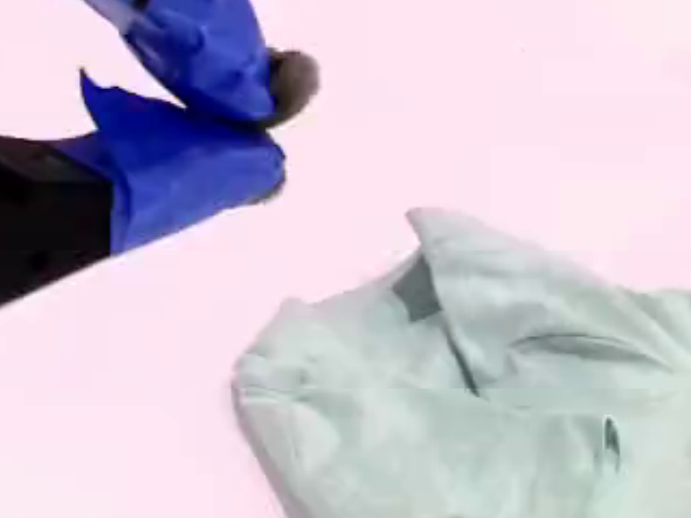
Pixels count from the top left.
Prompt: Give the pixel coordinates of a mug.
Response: I can't tell, because I don't see any mug.

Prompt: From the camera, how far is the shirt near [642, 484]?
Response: 15.1 centimetres

